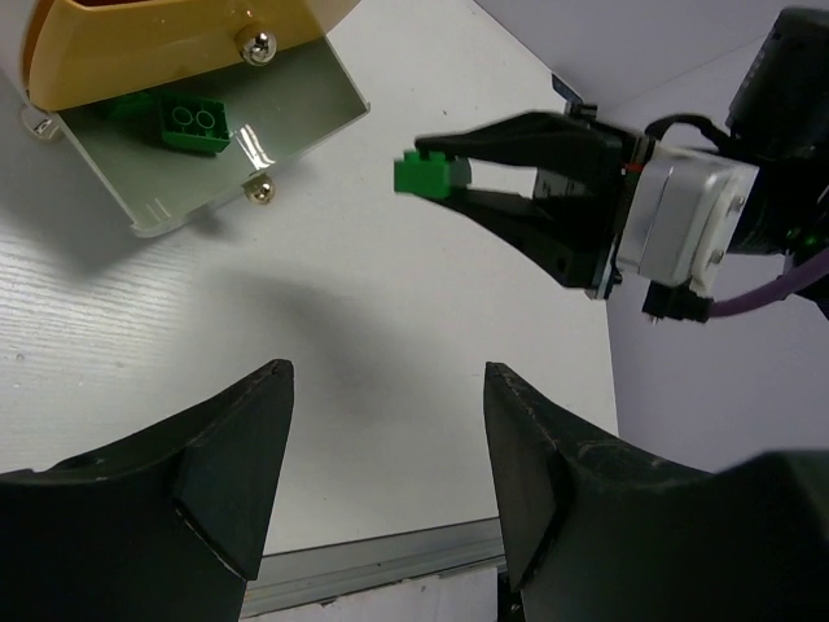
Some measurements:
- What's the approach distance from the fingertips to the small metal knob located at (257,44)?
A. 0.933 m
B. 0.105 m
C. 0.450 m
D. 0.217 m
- D.
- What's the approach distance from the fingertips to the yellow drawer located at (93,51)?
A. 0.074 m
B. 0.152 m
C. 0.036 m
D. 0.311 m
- B.
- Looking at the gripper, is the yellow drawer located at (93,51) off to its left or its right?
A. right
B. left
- B.
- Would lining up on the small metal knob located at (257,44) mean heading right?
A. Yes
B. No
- B.
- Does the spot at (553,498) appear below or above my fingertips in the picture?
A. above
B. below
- B.
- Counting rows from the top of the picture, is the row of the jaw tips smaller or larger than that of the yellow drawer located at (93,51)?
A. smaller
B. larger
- B.
